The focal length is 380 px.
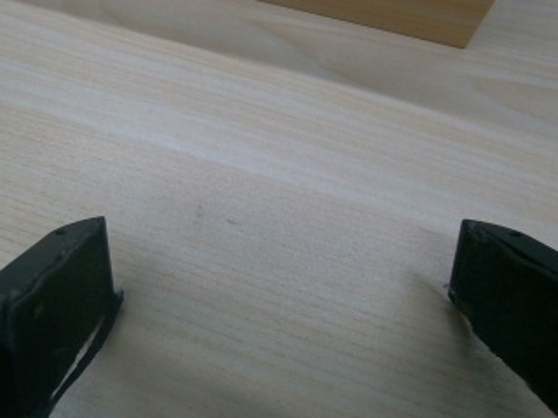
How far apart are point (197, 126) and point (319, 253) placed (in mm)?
59

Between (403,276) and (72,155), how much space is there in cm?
10.7

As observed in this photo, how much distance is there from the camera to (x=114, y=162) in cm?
11.6

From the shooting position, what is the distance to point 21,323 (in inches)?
2.11

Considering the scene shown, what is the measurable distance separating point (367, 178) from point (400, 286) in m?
0.035

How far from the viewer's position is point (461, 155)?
130 millimetres

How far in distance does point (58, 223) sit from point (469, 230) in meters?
0.107

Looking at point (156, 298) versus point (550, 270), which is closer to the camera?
point (550, 270)

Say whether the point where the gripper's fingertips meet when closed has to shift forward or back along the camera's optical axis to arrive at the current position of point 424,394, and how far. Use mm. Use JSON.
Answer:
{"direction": "back", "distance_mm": 18}

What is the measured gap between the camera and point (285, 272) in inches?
4.13

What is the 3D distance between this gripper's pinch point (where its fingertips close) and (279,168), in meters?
0.023

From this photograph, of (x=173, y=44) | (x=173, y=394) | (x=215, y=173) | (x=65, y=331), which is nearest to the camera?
(x=65, y=331)

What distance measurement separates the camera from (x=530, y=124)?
0.139 metres

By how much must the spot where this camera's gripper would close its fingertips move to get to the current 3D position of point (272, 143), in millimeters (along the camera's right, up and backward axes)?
(-1, 30, -12)

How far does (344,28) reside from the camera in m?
0.155

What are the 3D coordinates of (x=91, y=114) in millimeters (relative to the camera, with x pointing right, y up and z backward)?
(-64, 33, -124)

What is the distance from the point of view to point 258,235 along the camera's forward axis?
0.359ft

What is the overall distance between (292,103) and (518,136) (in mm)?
78

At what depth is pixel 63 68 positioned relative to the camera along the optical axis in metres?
0.133

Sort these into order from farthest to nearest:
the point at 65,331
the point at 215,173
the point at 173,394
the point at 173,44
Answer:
the point at 173,44
the point at 215,173
the point at 173,394
the point at 65,331

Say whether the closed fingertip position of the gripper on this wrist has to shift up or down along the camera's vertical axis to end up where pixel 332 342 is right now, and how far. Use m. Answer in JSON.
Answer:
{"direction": "down", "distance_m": 0.026}

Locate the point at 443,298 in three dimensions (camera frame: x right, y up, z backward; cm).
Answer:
(4.4, -2.4, -10.6)

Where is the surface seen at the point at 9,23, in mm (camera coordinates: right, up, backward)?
(-108, 75, -142)

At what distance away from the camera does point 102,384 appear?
8.7cm

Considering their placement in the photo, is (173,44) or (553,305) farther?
(173,44)

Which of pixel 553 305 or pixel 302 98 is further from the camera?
pixel 302 98

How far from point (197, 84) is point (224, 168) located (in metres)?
0.038
